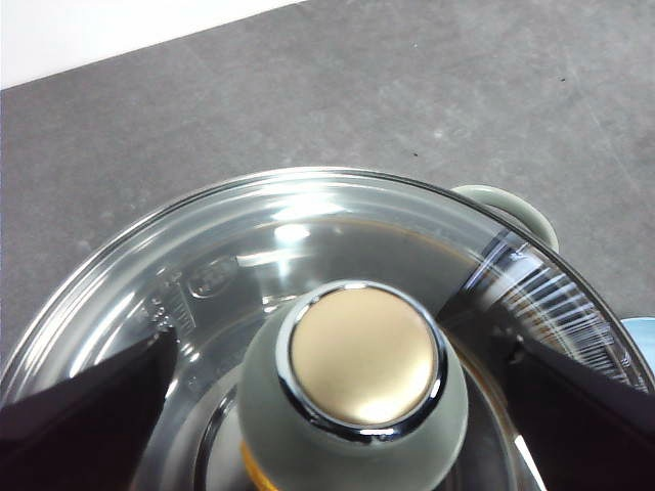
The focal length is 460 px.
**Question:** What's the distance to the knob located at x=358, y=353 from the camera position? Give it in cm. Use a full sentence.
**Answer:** The distance from the camera to the knob located at x=358, y=353 is 13 cm.

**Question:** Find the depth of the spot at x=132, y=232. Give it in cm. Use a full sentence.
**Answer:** Measured from the camera, the spot at x=132, y=232 is 21 cm away.

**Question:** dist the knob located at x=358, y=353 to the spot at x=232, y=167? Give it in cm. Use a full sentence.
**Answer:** The straight-line distance between the knob located at x=358, y=353 and the spot at x=232, y=167 is 33 cm.

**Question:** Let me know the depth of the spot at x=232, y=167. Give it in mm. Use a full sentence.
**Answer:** The depth of the spot at x=232, y=167 is 420 mm.

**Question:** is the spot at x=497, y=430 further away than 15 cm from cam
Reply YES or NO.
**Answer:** YES

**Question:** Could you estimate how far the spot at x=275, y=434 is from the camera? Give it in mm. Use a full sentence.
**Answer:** Seen from the camera, the spot at x=275, y=434 lies at a depth of 133 mm.

